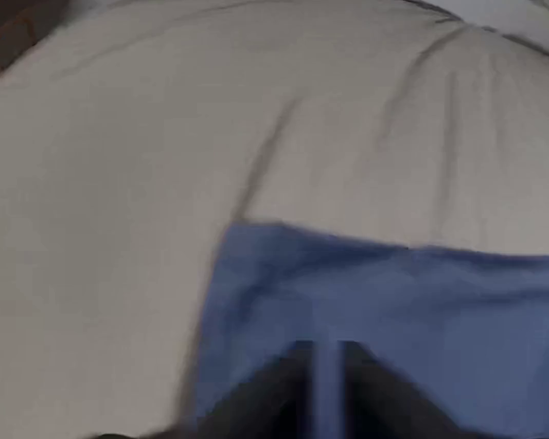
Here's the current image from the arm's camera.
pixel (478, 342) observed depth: 15.3 centimeters
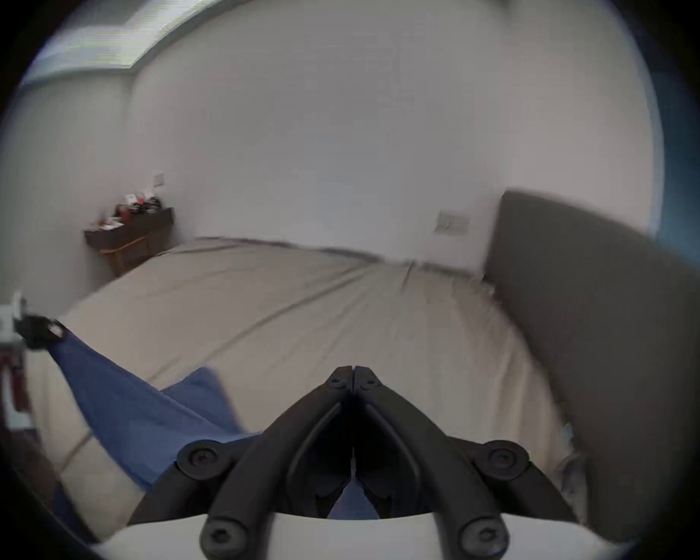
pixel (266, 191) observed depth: 116.0 centimeters
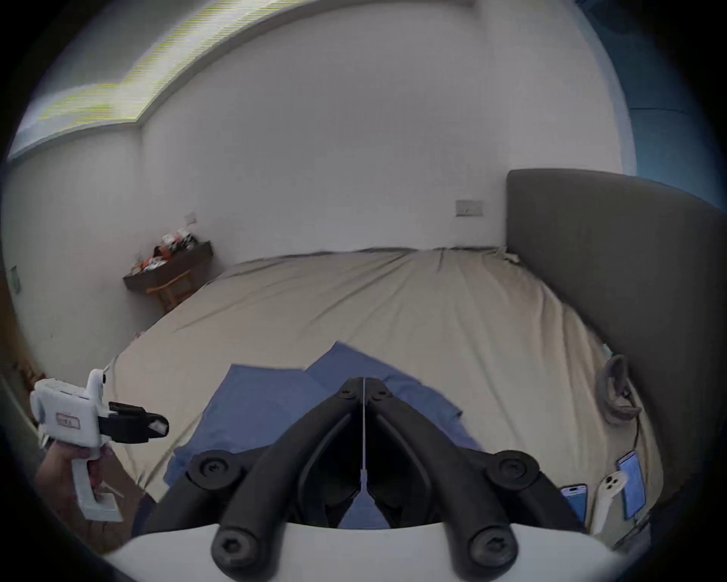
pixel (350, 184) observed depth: 120.1 centimeters
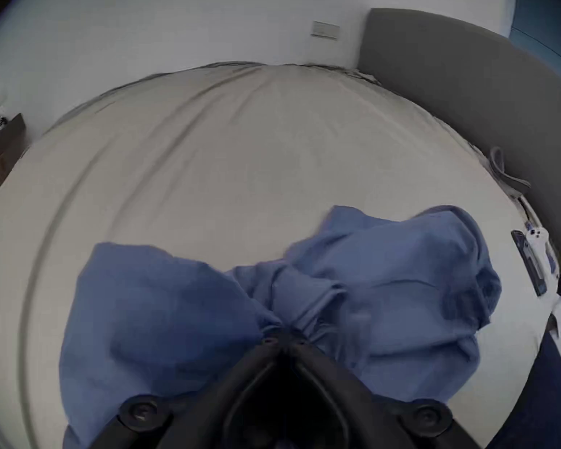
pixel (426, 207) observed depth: 24.6 centimeters
